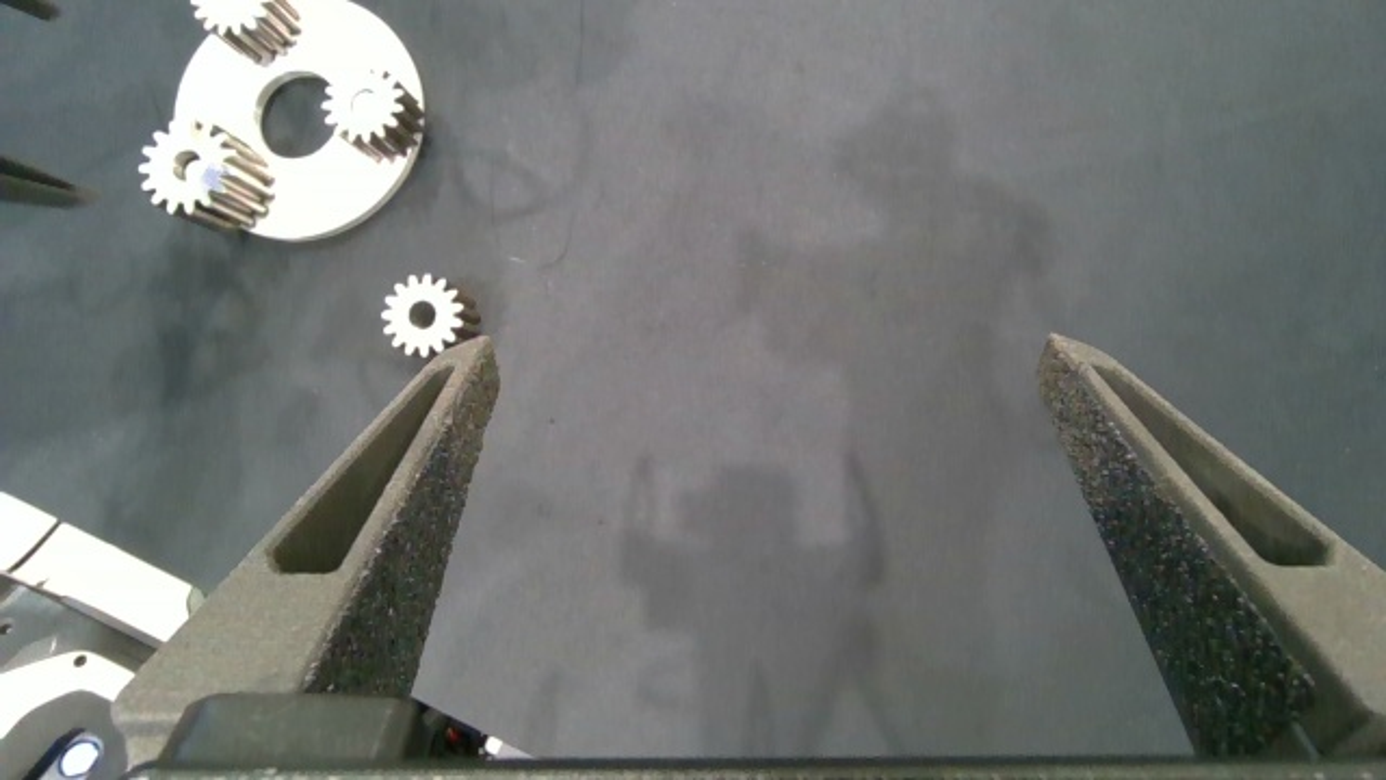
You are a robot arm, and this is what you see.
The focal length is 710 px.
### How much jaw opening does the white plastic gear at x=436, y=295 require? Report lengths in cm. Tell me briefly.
roughly 4.0 cm

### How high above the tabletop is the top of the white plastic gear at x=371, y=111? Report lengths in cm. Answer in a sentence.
Its top is 3.3 cm up.

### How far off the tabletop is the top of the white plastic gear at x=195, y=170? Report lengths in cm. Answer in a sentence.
It reaches 4.4 cm.

